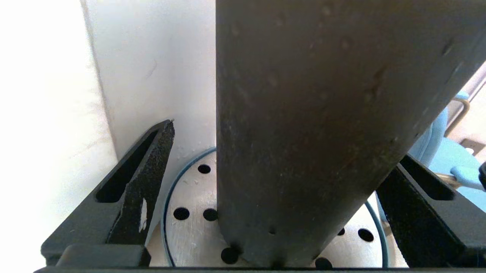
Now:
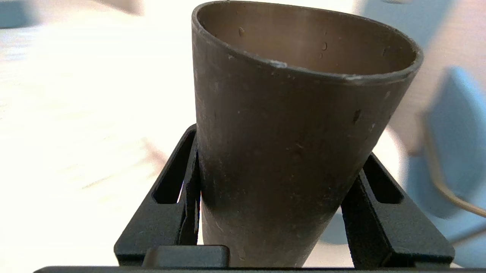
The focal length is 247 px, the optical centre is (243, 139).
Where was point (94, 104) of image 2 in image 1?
out of view
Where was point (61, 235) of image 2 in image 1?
out of view
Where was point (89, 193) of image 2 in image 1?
out of view
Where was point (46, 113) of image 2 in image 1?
out of view
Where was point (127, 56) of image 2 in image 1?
out of view
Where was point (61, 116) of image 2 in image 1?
out of view
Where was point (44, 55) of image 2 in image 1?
out of view
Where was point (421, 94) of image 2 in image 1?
hidden
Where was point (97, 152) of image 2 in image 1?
out of view
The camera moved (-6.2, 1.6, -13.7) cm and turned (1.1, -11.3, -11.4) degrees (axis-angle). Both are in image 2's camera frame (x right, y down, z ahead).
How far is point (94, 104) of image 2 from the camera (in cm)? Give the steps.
Match in image 1: out of view, so can't triangulate
Depth by eye ≈ 38.6 cm
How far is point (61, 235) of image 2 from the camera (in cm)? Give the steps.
Match in image 1: out of view, so can't triangulate
Depth by eye ≈ 22.2 cm
